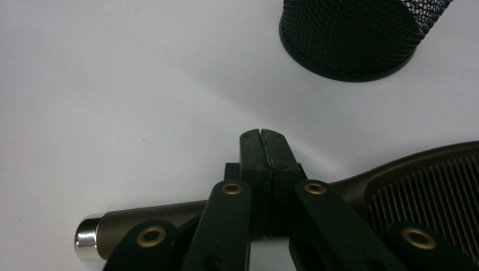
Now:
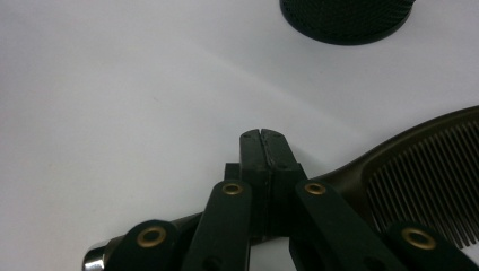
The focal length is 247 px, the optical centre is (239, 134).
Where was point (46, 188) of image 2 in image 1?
[18, 246]
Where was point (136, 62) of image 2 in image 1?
[125, 95]
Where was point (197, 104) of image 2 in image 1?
[193, 146]
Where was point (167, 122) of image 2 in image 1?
[160, 167]
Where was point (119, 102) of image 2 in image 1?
[106, 141]
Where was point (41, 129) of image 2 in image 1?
[15, 173]
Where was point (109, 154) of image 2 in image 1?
[94, 204]
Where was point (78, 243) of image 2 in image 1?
out of view
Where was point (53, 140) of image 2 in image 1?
[29, 187]
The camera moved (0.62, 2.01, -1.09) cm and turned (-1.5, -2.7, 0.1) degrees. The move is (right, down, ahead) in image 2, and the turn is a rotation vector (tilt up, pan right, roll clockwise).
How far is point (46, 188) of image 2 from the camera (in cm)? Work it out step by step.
In image 1: (18, 246)
Lens distortion: small
With the camera's turn undone = (18, 246) rotated by (1.5, 2.7, -0.1) degrees = (41, 234)
Shift in y = 234 - 188 = 46 px
Pixels from centre = 234 - 134 = 100 px
Depth = (focal length * move down - pixels from centre * move ahead) / shift = (247 * 2.01 - 100 * (-1.09)) / 46 = (496.47 - (-109)) / 46 = 605.47 / 46 = 13.2 cm
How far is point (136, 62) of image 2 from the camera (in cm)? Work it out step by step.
In image 1: (125, 95)
Lens distortion: small
With the camera's turn undone = (125, 95) rotated by (1.5, 2.7, -0.1) degrees = (138, 89)
Shift in y = 89 - 62 = 27 px
Pixels from centre = 89 - 134 = -45 px
Depth = (focal length * move down - pixels from centre * move ahead) / shift = (247 * 2.01 - (-45) * (-1.09)) / 27 = (496.47 - 49.05) / 27 = 447.42 / 27 = 16.6 cm
